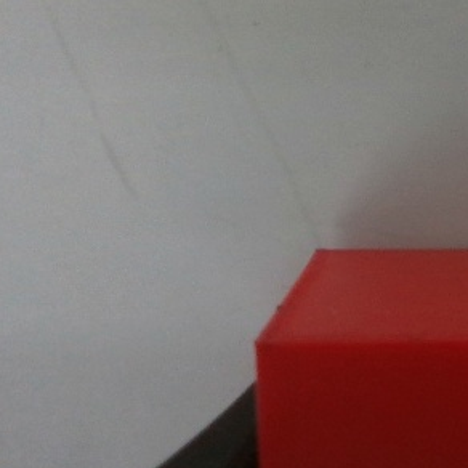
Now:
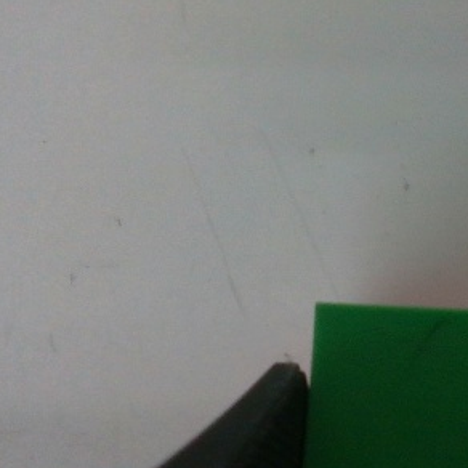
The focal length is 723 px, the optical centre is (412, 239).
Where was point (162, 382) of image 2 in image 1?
[61, 290]
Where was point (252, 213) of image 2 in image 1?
[173, 29]
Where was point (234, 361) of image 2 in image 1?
[164, 260]
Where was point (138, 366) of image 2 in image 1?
[22, 267]
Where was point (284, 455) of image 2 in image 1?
on the gripper
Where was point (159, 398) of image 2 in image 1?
[59, 312]
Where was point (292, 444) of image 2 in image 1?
on the gripper
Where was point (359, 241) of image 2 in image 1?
[347, 74]
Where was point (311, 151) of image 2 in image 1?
out of view
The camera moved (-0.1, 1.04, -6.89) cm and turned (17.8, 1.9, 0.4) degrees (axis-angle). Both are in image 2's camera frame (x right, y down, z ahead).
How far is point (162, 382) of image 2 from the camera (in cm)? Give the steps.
Match in image 1: (61, 290)
Lens distortion: small
Without the rotation = (61, 290) rotated by (-17.8, -1.9, -0.4) degrees = (4, 535)
Parallax in x = 4 - 162 = -158 px
Pixels from centre = 4 - 412 = -408 px
Depth = (focal length * move right - pixels from centre * move ahead) / parallax = (723 * (-0.1) - (-408) * (-6.89)) / (-158) = (-72.3 - 2811.12) / (-158) = -2883.42 / (-158) = 18.2 cm
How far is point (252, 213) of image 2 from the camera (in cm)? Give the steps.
Match in image 1: (173, 29)
Lens distortion: small
Without the rotation = (173, 29) rotated by (-17.8, -1.9, -0.4) degrees = (155, 260)
Parallax in x = 155 - 252 = -97 px
Pixels from centre = 155 - 412 = -257 px
Depth = (focal length * move right - pixels from centre * move ahead) / parallax = (723 * (-0.1) - (-257) * (-6.89)) / (-97) = (-72.3 - 1770.73) / (-97) = -1843.03 / (-97) = 19.0 cm
